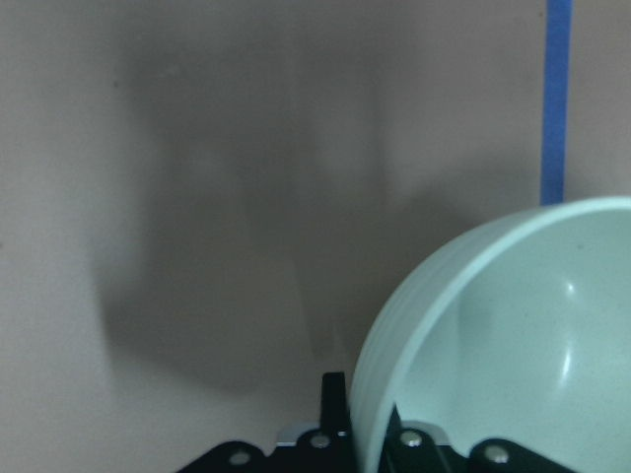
Give the depth of the green bowl at pixel (x=513, y=345) relative to the camera.
(A) 0.166 m
(B) 0.039 m
(C) 0.081 m
A
Give the depth of the spot at (x=601, y=45) relative to the camera.
(A) 0.166 m
(B) 0.111 m
(C) 0.074 m
(D) 0.248 m
A
Give the depth of the spot at (x=410, y=397) relative to the camera.
(A) 0.279 m
(B) 0.094 m
(C) 0.162 m
(D) 0.055 m
C
Give the depth of the spot at (x=195, y=166) relative to the camera.
(A) 0.141 m
(B) 0.274 m
(C) 0.534 m
(D) 1.042 m
A
Give the depth of the spot at (x=74, y=192) relative to the camera.
(A) 0.270 m
(B) 1.096 m
(C) 0.134 m
(D) 0.544 m
C
Give the depth of the spot at (x=313, y=415) relative to the camera.
(A) 0.114 m
(B) 0.167 m
B
